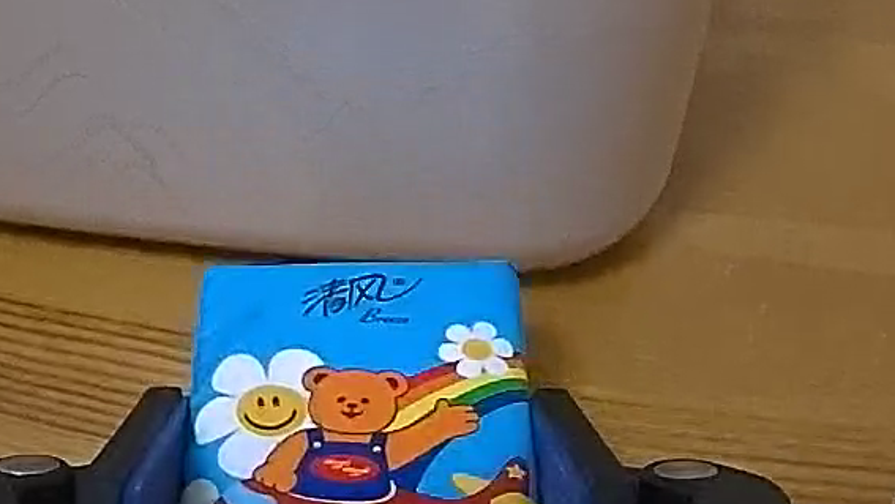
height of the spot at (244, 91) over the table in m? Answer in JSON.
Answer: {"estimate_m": 0.050}
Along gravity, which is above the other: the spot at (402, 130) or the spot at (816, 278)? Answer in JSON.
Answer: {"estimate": "spot at (402, 130)"}
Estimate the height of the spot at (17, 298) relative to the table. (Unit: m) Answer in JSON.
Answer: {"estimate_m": 0.000}
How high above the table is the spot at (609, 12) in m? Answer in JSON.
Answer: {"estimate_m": 0.066}
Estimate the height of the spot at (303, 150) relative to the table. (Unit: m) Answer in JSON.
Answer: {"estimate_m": 0.037}
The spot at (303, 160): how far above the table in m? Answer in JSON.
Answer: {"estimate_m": 0.035}
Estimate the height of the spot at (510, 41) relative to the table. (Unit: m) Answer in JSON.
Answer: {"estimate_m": 0.062}
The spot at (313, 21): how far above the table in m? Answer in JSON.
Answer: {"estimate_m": 0.065}
